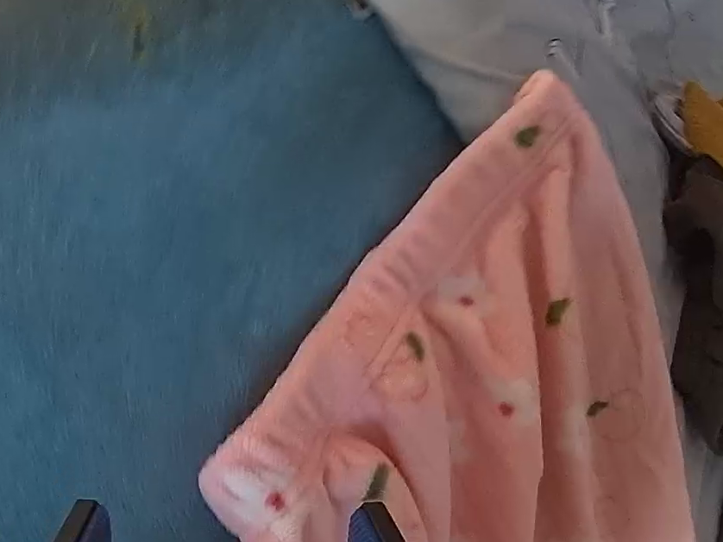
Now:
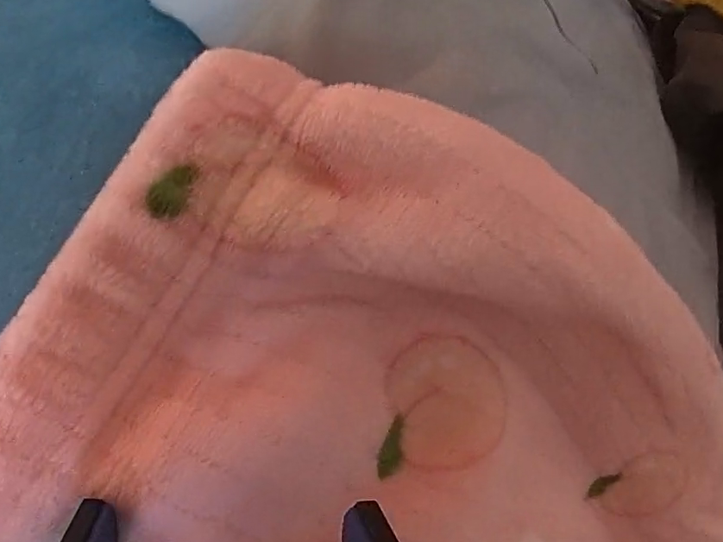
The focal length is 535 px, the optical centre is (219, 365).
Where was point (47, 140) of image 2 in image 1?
[369, 113]
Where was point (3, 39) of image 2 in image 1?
[348, 55]
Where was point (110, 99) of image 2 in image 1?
[392, 105]
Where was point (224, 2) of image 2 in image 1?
[455, 86]
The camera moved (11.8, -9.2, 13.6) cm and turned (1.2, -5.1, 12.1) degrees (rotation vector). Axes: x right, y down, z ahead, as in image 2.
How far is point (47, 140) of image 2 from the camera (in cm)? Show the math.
Same point in image 1: (369, 113)
Lens distortion: too large to triangulate
Depth by eye ~ 12.0 cm
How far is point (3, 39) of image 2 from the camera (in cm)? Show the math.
Same point in image 1: (348, 55)
Lens distortion: too large to triangulate
Depth by eye ~ 12.0 cm
